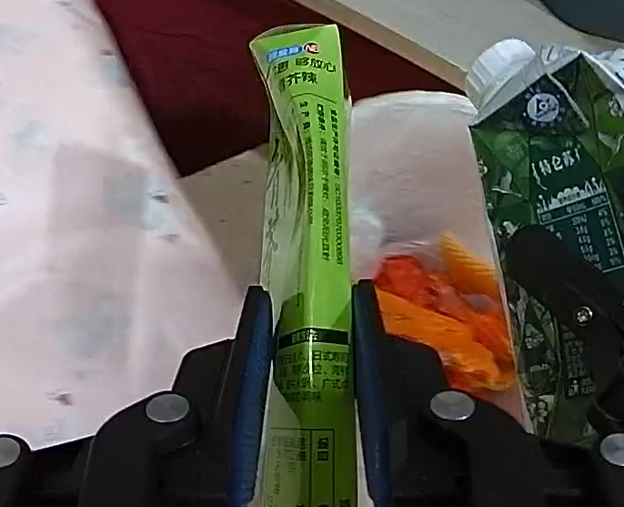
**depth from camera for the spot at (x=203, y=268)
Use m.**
The depth is 0.276m.

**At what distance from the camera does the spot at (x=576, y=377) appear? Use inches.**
It's roughly 5.5in from the lens.

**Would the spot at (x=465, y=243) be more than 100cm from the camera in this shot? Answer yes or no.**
No

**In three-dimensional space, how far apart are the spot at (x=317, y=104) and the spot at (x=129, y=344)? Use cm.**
It's about 16.3cm.

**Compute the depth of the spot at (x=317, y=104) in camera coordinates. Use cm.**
It's about 13.2cm away.

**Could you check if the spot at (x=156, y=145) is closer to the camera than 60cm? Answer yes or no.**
Yes

